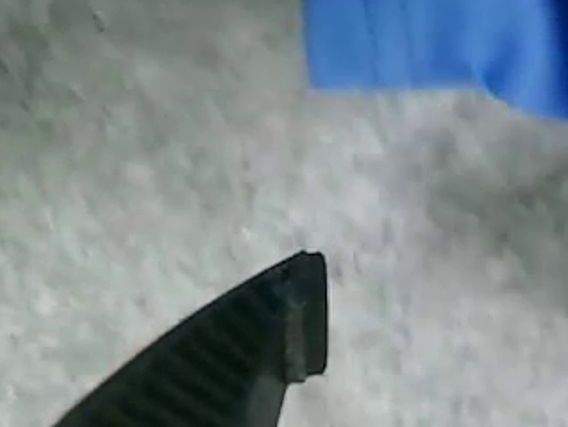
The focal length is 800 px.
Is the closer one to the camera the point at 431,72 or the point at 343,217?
the point at 431,72

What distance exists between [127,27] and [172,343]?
5.9cm

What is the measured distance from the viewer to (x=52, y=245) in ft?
0.559

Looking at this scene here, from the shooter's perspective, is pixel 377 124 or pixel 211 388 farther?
pixel 377 124

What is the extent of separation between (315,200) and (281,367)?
4.3cm

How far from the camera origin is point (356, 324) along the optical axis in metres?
0.172

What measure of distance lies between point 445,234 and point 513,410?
0.168ft

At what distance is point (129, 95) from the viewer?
0.484 feet

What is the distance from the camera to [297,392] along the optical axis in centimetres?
18.6

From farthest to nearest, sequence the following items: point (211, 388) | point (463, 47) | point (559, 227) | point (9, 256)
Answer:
point (9, 256)
point (559, 227)
point (463, 47)
point (211, 388)

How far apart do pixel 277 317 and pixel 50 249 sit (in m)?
0.070

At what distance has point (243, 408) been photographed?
0.334 ft

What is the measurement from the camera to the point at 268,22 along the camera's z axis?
135mm

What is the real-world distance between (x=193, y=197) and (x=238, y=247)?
14mm

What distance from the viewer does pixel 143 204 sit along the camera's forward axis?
16.1 cm

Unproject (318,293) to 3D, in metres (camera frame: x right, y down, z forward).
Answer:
(0.005, 0.012, 0.126)

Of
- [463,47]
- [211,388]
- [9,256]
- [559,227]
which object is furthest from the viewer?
[9,256]

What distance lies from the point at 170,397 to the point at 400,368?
87mm

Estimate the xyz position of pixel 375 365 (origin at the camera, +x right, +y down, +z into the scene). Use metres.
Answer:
(0.020, 0.033, 0.178)

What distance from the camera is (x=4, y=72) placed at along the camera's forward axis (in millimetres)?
148

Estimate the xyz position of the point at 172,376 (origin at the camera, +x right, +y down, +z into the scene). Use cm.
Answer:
(-1.4, 2.0, 10.4)

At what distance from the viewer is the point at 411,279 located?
0.163 metres

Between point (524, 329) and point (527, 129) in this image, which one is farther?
point (524, 329)
